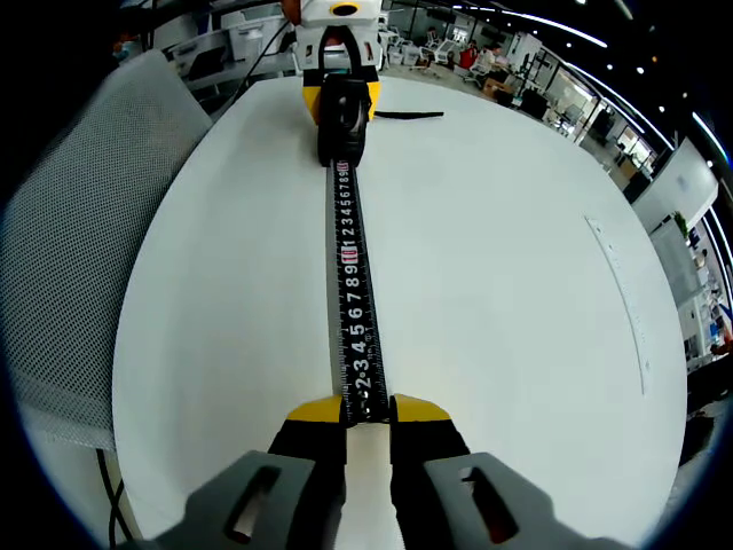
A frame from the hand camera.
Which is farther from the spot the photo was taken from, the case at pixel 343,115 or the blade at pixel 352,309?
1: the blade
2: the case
2
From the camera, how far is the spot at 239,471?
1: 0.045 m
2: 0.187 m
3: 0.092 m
1
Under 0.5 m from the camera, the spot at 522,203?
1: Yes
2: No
1
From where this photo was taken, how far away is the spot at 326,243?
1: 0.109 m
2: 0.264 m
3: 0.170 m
3
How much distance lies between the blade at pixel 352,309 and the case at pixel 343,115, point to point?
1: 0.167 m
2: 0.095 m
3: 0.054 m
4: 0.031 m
1
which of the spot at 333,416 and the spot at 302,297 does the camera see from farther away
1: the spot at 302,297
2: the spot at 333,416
1
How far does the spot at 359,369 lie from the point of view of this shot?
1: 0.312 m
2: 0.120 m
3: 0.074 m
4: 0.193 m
2
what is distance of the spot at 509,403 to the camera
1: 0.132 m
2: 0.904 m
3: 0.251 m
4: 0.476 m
1
